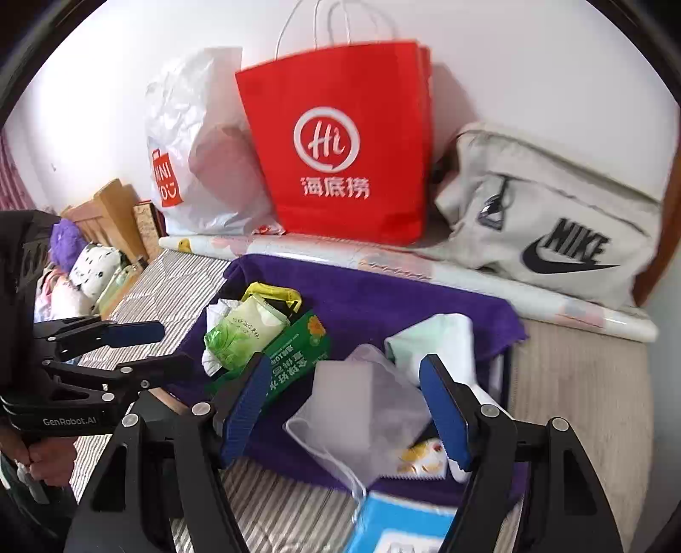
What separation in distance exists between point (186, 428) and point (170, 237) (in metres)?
0.490

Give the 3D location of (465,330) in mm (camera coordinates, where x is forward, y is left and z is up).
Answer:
(185, -92, -32)

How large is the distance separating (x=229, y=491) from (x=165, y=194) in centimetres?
43.3

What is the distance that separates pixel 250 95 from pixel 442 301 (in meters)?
0.342

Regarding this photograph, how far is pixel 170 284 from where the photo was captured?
38.0cm

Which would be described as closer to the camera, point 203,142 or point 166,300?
point 203,142

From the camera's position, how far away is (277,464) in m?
0.170

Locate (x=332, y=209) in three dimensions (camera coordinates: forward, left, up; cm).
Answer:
(35.1, 1.8, 11.0)

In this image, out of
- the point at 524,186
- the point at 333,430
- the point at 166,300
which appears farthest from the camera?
the point at 166,300

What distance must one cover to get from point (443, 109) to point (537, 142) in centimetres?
15.3

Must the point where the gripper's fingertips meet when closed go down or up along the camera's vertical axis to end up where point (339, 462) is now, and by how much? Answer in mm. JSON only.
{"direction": "down", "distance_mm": 89}

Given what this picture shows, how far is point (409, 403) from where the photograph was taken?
198 millimetres

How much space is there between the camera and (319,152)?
0.290 m

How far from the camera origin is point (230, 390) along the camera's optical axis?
85mm

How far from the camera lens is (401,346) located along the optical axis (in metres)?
0.219

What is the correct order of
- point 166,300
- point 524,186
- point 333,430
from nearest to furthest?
point 333,430, point 524,186, point 166,300

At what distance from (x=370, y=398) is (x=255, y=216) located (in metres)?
0.332

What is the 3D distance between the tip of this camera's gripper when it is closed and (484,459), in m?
0.085

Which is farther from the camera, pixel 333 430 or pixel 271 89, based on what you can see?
pixel 271 89

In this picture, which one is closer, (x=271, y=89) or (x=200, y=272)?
(x=271, y=89)

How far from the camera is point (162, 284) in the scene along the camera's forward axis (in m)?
0.384

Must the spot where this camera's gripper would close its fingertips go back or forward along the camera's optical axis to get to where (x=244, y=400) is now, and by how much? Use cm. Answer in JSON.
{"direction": "back", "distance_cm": 4.7}

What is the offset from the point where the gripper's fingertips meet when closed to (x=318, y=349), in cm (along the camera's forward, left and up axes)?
(11.6, 2.7, -2.1)

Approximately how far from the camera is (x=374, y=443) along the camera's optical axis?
6.88 inches

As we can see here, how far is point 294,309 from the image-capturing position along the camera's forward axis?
287 mm

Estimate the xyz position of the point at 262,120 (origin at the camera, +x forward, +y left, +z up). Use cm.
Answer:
(27.4, 10.8, 21.9)

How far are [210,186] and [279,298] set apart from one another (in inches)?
8.22
